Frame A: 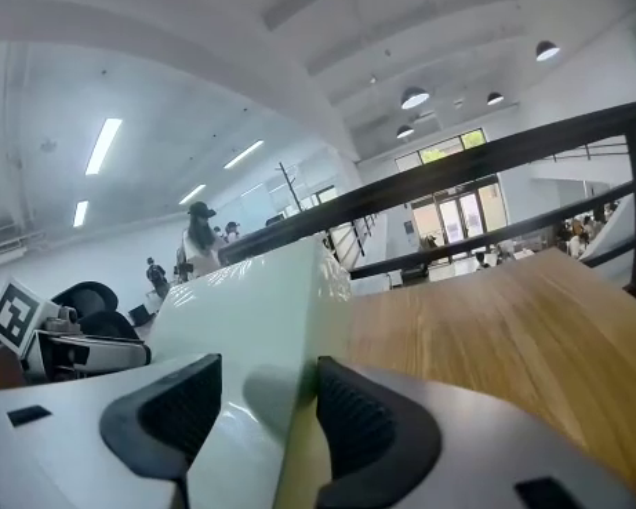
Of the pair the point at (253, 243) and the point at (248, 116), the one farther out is the point at (248, 116).
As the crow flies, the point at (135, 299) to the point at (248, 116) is five hundred eighty-two centimetres.
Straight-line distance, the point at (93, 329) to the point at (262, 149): six hundred ten centimetres.
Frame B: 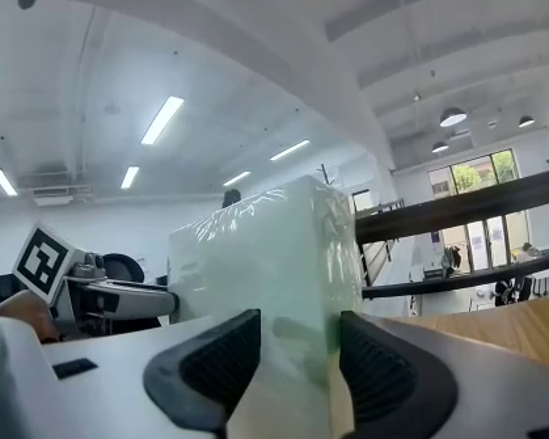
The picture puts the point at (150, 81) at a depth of two hundred sixty-two centimetres.
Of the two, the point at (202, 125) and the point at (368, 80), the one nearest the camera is the point at (368, 80).
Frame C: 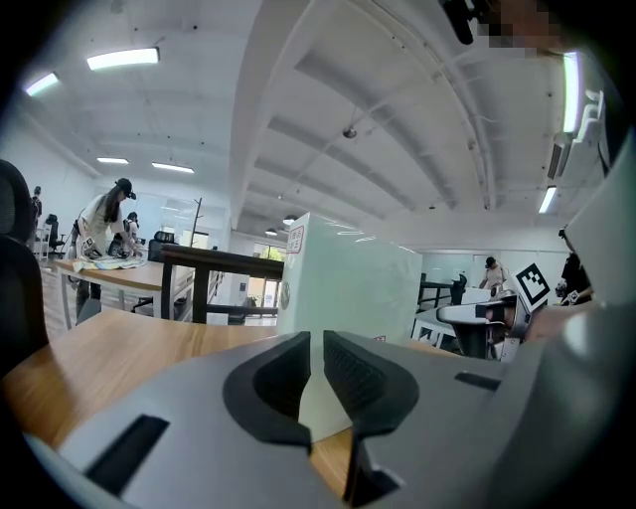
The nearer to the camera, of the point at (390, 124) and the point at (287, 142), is the point at (390, 124).
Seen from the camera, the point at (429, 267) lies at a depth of six hundred fifteen centimetres.
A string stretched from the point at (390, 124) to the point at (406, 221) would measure four hundred sixty-eight centimetres.
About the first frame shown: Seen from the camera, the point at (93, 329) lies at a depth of forty-two centimetres.
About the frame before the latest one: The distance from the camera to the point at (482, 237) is five hundred thirteen centimetres.
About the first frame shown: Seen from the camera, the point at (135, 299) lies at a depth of four hundred thirty-four centimetres.
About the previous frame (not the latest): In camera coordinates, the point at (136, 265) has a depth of seventy-one centimetres.
